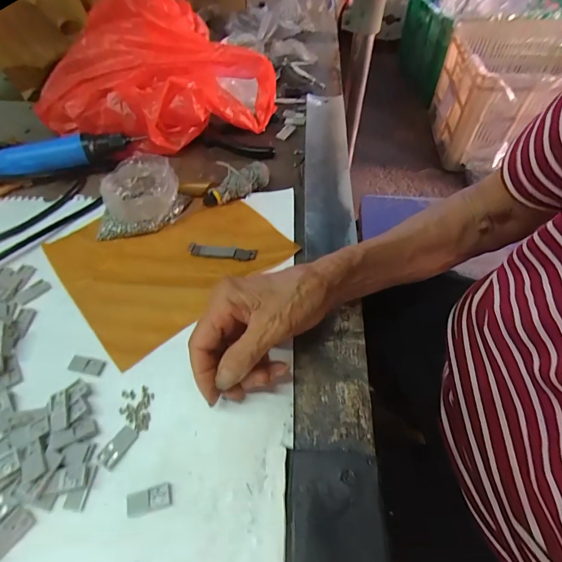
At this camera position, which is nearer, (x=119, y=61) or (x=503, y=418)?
(x=503, y=418)

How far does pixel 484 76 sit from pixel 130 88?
120.8 centimetres

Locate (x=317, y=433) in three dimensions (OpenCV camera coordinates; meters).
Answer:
(0.025, 0.108, 0.257)

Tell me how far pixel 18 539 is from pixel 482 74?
5.005ft

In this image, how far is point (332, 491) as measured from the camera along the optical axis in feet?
0.744

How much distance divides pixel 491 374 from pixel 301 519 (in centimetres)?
17.6

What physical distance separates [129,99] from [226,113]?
121 millimetres

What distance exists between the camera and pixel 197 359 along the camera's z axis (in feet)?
0.795

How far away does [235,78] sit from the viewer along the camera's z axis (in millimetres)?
481

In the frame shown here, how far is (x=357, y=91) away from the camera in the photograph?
0.686m

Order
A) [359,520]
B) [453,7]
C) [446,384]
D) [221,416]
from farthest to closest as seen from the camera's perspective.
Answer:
[453,7]
[446,384]
[221,416]
[359,520]

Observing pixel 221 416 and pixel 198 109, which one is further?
pixel 198 109

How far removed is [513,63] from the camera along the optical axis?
1.534m

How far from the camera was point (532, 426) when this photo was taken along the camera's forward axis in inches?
9.52

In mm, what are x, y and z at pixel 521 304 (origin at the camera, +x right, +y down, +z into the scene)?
(167, 16, 259)

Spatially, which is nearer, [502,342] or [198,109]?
[502,342]

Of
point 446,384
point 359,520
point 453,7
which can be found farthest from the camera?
point 453,7

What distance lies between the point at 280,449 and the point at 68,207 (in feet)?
1.192

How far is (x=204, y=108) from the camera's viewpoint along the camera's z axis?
428mm

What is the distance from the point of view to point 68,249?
14.32 inches

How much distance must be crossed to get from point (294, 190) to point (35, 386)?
0.994ft

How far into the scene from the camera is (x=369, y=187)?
1457 millimetres

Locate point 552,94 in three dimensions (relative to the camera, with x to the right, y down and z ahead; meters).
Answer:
(0.892, -0.615, 1.225)
